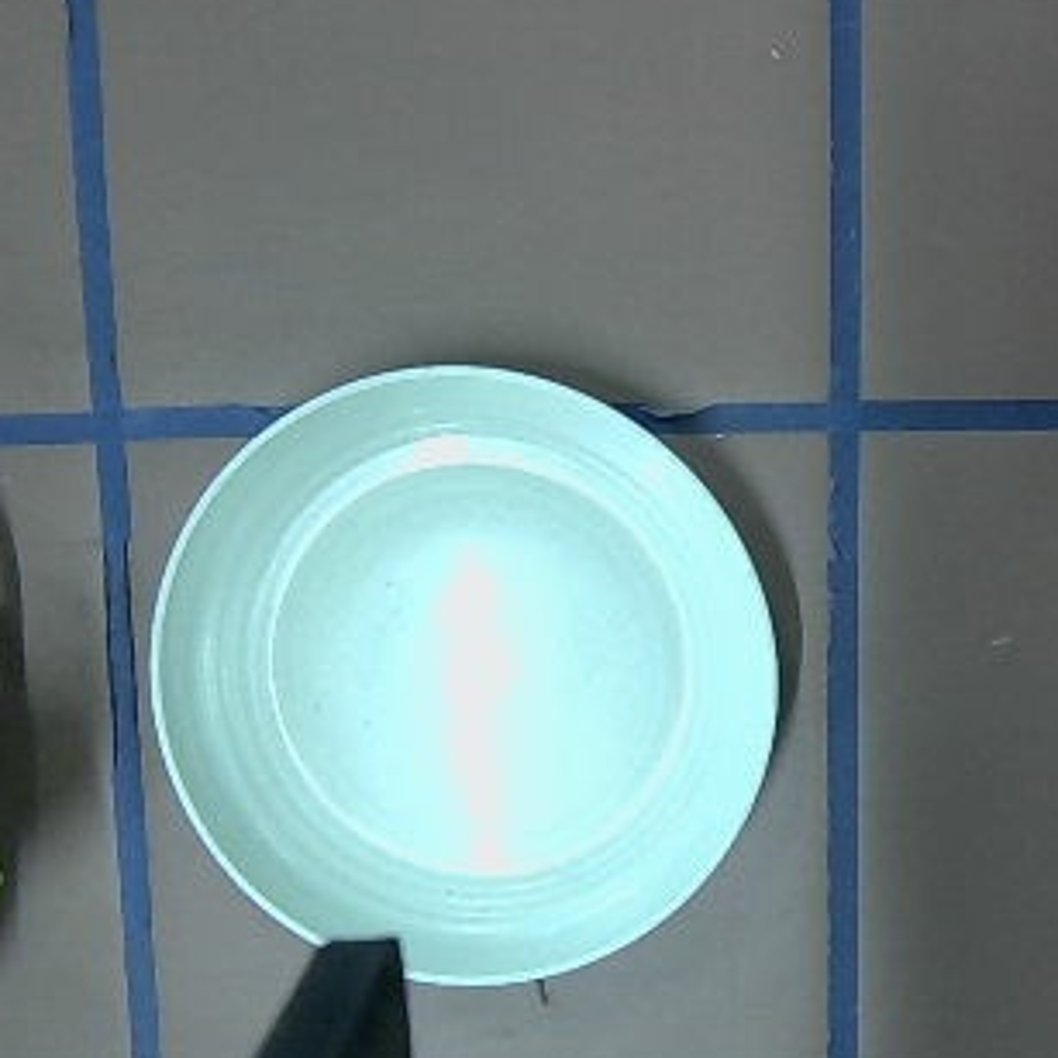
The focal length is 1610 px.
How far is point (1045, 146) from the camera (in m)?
0.50
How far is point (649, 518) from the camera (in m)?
0.51
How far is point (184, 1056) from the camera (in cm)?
55.1
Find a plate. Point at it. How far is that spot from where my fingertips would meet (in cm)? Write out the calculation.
Where the fingertips would meet: at (888, 967), depth ≈ 15.9 cm
Plate: at (463, 635), depth ≈ 52.3 cm
Forward = object depth - fingertip depth = 52.3 - 15.9 = 36.4 cm
Right of the fingertips ≈ -11.1 cm
Down from the fingertips ≈ -1.9 cm
Straight-line distance = sqrt(forward^2 + right^2 + down^2) = sqrt(36.4^2 + (-11.1)^2 + (-1.9)^2) = 38.1 cm
